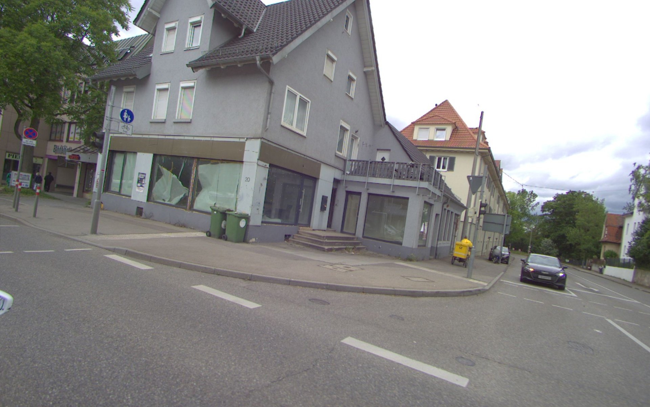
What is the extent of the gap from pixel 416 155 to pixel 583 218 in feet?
208

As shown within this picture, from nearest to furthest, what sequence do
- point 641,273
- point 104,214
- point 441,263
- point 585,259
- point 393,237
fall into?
point 104,214 → point 441,263 → point 393,237 → point 641,273 → point 585,259

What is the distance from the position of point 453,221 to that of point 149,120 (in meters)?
19.0

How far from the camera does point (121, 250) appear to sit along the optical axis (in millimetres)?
7610

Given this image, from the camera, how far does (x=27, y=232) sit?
8.69 metres

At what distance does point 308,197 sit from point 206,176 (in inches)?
182

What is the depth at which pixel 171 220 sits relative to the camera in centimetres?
1406

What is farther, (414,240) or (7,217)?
(414,240)

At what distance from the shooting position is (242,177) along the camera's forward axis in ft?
39.8

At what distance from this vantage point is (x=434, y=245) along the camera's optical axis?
19.0 meters

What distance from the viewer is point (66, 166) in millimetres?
26917

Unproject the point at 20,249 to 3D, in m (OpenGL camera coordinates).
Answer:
(-6.08, -0.71, -6.64)

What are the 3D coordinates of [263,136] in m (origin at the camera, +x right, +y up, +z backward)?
(-2.26, 2.63, -11.93)

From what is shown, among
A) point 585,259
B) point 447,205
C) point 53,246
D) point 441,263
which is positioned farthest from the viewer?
point 585,259

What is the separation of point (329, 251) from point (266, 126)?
199 inches

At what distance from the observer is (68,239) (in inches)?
335

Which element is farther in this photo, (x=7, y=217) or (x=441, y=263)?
(x=441, y=263)

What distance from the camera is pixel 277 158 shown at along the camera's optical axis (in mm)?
12649

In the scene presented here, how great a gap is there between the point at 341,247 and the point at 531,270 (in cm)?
905

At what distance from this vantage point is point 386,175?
1603 centimetres

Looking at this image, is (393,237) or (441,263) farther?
(393,237)

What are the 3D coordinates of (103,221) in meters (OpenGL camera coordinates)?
(-8.35, -0.31, -12.51)

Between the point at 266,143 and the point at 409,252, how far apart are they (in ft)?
26.2
